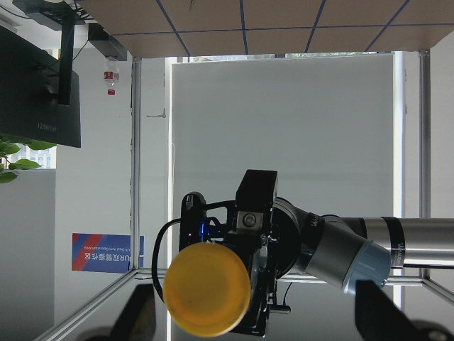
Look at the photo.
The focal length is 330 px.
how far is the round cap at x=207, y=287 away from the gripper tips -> Distance from the fingertips to the round cap at x=207, y=287: 2.8cm.
